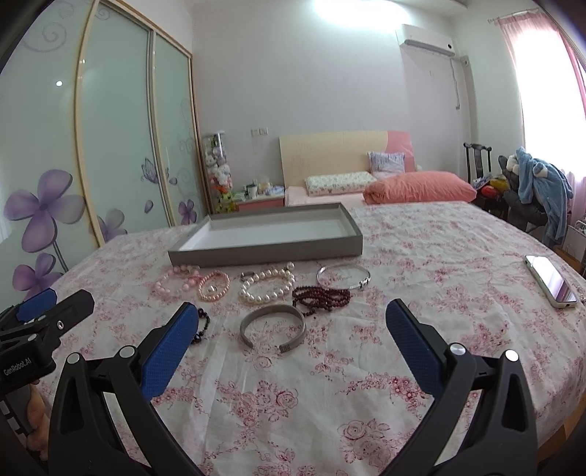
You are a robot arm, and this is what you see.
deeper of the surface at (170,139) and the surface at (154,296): The surface at (170,139).
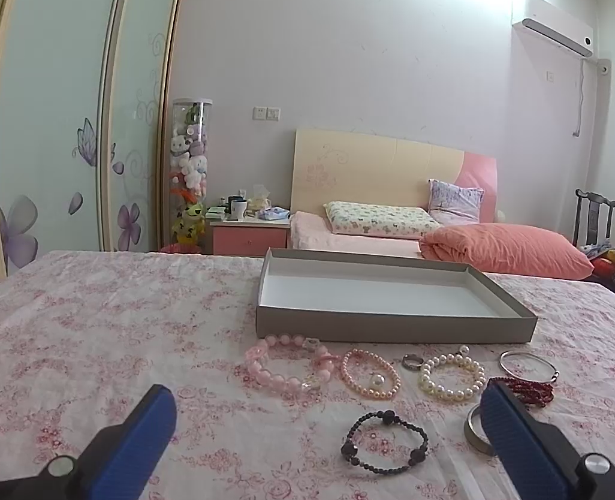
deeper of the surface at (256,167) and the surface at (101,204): The surface at (256,167).
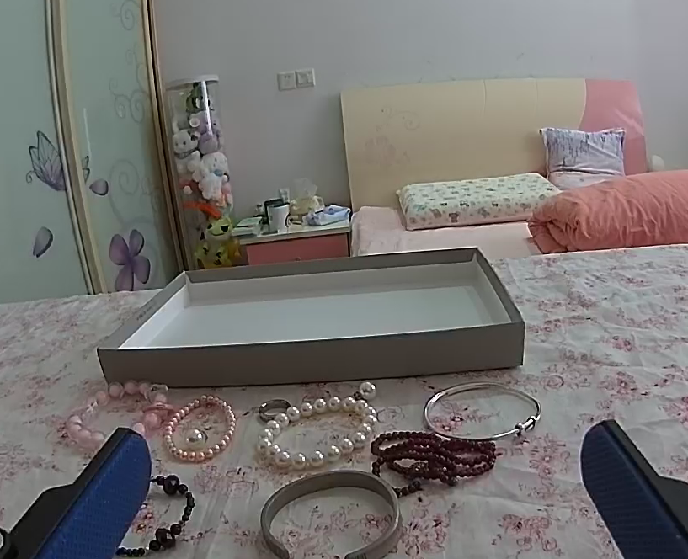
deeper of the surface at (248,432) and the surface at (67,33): The surface at (67,33).
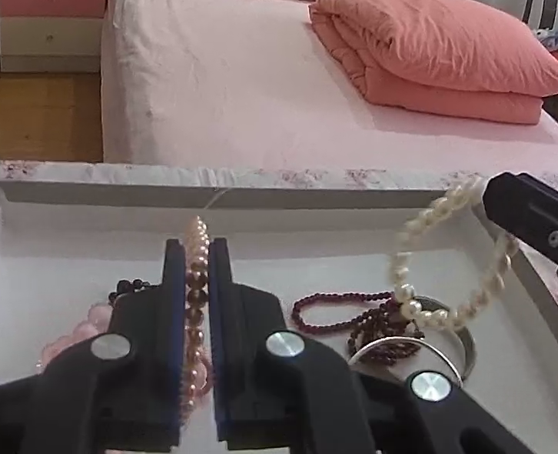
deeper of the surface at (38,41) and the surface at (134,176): The surface at (38,41).
